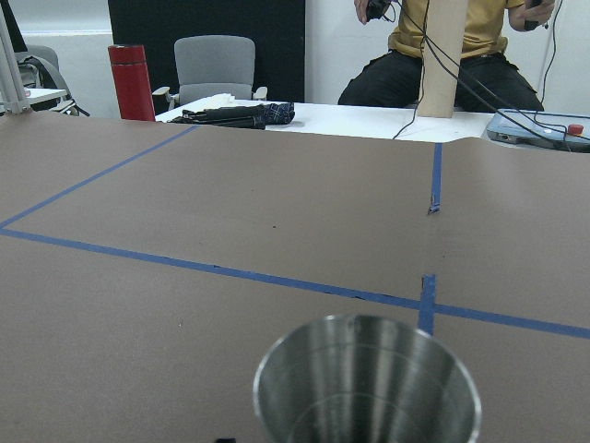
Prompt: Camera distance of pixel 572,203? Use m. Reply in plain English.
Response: Pixel 572,203 is at a depth of 0.448 m.

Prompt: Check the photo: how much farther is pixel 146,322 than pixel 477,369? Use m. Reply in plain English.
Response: From the camera, pixel 146,322 is more distant than pixel 477,369 by 0.041 m.

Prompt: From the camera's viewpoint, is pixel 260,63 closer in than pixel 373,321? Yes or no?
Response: no

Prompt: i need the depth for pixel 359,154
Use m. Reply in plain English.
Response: Pixel 359,154 appears at a camera distance of 0.600 m.

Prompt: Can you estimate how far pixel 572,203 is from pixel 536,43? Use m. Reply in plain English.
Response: Pixel 536,43 and pixel 572,203 are 2.098 m apart.

